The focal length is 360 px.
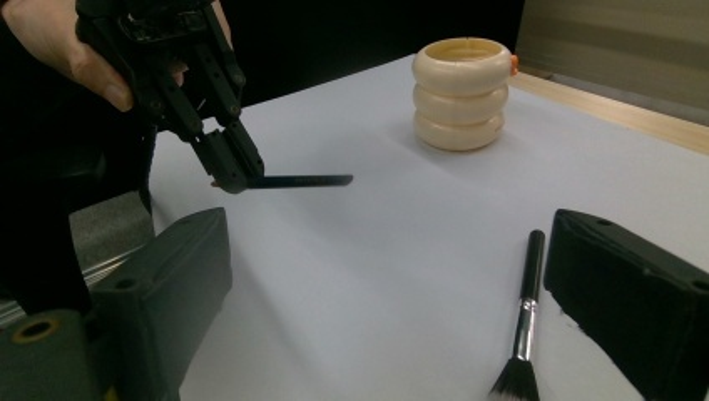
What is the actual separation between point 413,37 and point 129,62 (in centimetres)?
102.2

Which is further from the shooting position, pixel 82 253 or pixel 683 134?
pixel 82 253

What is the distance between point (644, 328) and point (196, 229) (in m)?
0.090

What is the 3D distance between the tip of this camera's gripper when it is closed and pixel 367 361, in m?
0.153

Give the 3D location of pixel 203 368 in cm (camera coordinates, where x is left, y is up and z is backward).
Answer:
(10.0, -11.2, -24.0)

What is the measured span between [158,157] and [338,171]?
0.259 m

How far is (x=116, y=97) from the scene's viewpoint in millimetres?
194

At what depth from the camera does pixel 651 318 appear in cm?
6.5

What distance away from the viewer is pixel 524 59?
1579 millimetres

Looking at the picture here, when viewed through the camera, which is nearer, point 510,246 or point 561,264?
point 561,264

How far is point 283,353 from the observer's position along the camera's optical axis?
24.3cm

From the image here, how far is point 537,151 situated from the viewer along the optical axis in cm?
39.0

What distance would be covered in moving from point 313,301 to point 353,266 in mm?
44

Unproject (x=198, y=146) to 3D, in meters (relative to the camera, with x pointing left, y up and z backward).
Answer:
(0.092, 0.032, -0.215)

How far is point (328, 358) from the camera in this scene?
23.6cm

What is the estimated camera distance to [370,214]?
13.43 inches

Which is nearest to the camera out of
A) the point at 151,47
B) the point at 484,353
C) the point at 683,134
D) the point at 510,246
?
the point at 151,47

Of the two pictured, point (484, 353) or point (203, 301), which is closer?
point (203, 301)

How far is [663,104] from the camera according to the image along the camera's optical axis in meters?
1.266

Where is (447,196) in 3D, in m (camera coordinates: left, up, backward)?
(-0.090, 0.003, -0.349)

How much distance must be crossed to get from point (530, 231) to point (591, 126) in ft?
0.673

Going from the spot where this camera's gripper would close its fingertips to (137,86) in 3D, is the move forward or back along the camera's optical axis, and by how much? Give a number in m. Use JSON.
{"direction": "forward", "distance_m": 0.080}

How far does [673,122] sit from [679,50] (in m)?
1.042

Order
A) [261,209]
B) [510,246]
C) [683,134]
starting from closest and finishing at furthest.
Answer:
[510,246] < [261,209] < [683,134]

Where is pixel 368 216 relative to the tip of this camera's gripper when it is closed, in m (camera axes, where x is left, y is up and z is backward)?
(-0.005, -0.009, -0.228)

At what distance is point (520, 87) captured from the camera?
0.560m

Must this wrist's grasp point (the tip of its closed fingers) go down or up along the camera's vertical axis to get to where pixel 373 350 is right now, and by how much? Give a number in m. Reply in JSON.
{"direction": "down", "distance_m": 0.092}
